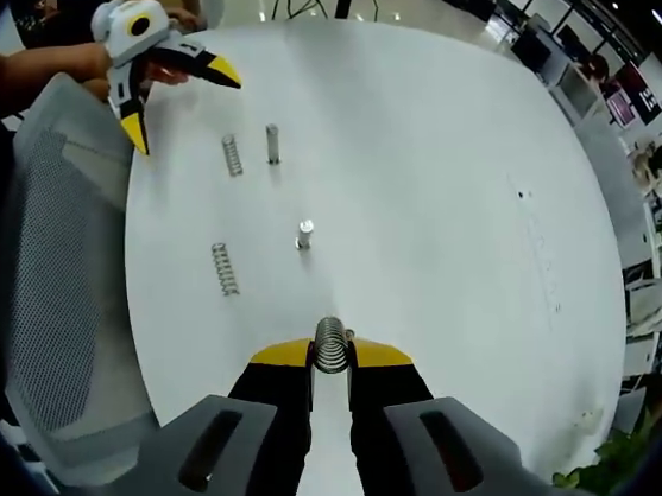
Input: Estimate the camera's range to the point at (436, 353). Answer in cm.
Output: ~24.5 centimetres
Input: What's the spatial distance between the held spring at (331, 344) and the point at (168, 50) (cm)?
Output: ~32.5 centimetres
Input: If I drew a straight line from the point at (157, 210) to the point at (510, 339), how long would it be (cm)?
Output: ~47.7 centimetres
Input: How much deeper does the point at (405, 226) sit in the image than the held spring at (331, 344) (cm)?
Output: ~16.0 centimetres
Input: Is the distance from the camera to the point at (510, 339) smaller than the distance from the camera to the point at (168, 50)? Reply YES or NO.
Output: NO
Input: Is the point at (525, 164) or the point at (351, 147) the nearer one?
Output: the point at (351, 147)
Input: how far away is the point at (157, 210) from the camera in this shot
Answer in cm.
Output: ~23.7 centimetres
